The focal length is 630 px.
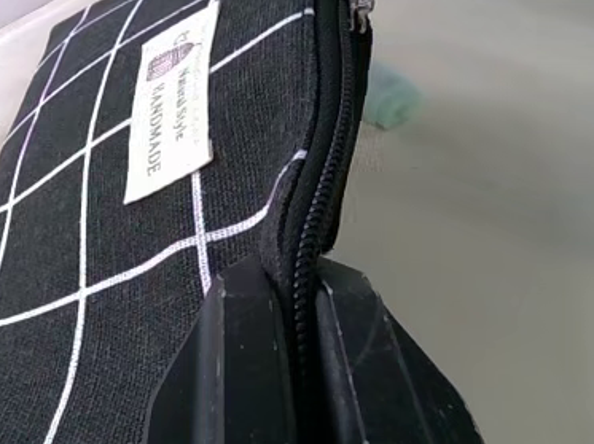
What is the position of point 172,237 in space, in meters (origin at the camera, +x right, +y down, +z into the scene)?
(-0.025, 0.003, 0.123)

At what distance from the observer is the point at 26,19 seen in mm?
267

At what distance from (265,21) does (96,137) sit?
5.6cm

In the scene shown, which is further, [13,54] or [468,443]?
[13,54]

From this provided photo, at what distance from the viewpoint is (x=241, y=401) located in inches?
2.46

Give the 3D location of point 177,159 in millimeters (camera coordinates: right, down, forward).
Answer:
(-26, -14, 137)

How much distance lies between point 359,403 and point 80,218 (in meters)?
0.104

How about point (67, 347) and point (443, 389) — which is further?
point (67, 347)

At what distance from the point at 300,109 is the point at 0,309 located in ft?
0.283

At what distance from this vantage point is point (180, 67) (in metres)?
0.158

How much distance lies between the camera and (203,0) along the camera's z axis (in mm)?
172

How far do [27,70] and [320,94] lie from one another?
0.556 feet

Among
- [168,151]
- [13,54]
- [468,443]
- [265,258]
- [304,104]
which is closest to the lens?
[468,443]

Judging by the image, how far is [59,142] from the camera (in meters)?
0.173

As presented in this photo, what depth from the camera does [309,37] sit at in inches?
5.04

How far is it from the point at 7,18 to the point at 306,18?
0.191 m

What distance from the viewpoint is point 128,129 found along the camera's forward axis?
0.515 feet

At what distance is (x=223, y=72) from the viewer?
144mm

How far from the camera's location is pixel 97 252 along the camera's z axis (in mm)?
136

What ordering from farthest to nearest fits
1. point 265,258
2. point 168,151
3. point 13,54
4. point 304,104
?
point 13,54 → point 168,151 → point 304,104 → point 265,258

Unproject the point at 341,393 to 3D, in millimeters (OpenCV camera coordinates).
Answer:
(5, 18, 65)

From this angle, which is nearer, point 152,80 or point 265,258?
point 265,258
